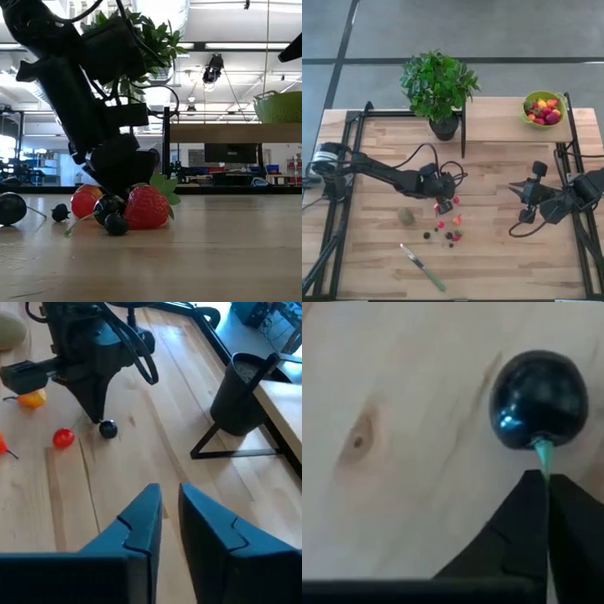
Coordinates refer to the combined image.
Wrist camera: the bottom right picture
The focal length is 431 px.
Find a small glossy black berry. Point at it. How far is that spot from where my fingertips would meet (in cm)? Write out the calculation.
Where the fingertips would meet: pixel (545, 491), depth: about 11.0 cm
Small glossy black berry: pixel (539, 400), depth: about 9.8 cm
Forward = object depth - fingertip depth = 9.8 - 11.0 = -1.2 cm
Right of the fingertips: about -0.2 cm
Down from the fingertips: about -2.3 cm
Straight-line distance = sqrt(forward^2 + right^2 + down^2) = sqrt((-1.2)^2 + (-0.2)^2 + (-2.3)^2) = 2.6 cm
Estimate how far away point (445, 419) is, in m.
0.121
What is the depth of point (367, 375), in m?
0.128
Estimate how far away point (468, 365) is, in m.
0.124
